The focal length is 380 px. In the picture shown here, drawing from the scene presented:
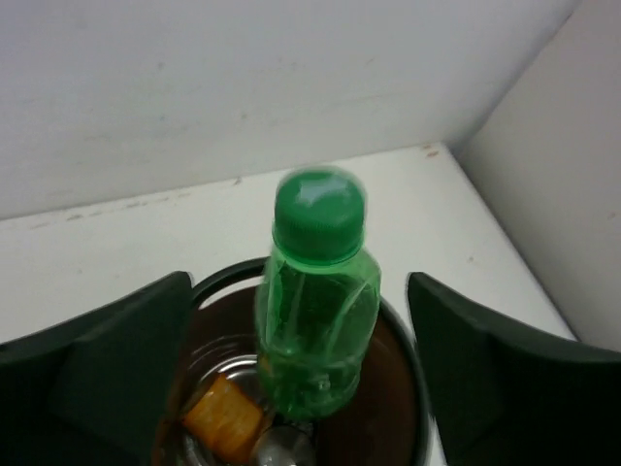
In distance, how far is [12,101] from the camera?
0.36 meters

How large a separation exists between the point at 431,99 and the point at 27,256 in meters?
0.63

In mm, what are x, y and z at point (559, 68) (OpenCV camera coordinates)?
(385, -265, 586)

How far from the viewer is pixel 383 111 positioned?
0.60 metres

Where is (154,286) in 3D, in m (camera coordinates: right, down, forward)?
(-0.052, 0.016, 0.124)

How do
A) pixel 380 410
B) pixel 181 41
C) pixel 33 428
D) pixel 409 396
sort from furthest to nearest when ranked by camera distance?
pixel 181 41 → pixel 380 410 → pixel 409 396 → pixel 33 428

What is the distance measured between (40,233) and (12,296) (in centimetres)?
8.6

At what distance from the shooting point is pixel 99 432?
0.09 m

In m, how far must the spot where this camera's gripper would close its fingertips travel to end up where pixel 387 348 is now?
0.17

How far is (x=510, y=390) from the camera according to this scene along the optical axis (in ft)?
0.24

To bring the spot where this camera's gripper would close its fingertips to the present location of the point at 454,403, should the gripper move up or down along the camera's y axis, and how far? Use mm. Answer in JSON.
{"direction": "down", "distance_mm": 28}

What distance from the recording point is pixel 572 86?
575mm

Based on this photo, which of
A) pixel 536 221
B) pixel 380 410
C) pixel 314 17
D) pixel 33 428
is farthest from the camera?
pixel 536 221

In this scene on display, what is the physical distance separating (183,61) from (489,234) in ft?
1.89

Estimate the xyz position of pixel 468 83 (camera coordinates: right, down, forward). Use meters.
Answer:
(0.257, -0.257, 0.623)

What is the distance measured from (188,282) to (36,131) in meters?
0.37

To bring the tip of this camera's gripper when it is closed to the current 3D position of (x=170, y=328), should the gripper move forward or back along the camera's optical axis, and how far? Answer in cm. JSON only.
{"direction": "back", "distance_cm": 1.9}

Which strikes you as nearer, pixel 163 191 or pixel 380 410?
pixel 380 410

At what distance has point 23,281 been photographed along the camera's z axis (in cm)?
44.9

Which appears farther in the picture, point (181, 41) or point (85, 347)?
point (181, 41)

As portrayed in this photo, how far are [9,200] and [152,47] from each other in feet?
0.89

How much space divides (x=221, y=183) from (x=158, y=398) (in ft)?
1.64

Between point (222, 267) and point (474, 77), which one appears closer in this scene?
point (222, 267)

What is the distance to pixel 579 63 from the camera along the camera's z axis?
1.833 ft

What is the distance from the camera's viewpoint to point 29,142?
1.315 ft

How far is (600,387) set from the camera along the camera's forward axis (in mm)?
50

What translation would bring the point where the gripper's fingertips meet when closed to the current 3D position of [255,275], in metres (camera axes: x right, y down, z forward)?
(-0.037, 0.011, 0.136)
